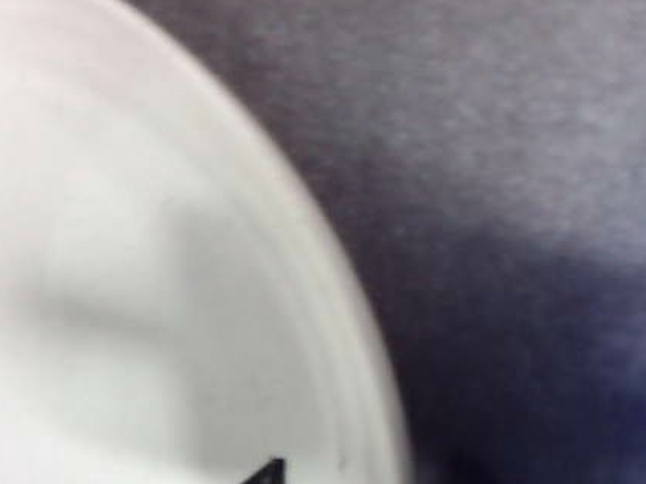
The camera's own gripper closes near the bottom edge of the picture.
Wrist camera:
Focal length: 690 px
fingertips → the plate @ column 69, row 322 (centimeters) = 7.4
